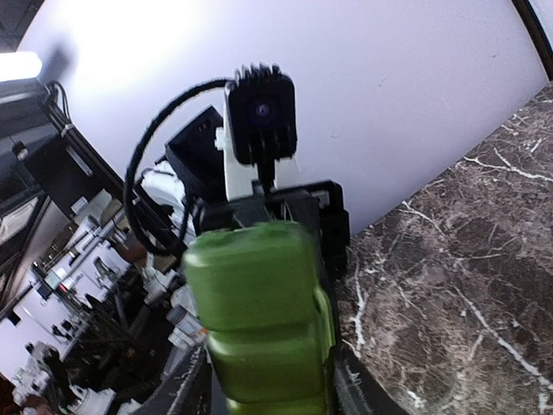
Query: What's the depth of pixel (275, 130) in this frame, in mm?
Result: 156 mm
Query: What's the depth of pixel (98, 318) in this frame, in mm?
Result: 2783 mm
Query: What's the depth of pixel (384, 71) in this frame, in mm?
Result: 512 mm
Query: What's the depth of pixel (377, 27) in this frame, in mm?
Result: 477 mm
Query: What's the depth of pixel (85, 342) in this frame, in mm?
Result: 2523 mm
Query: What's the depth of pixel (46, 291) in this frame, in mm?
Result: 2535 mm
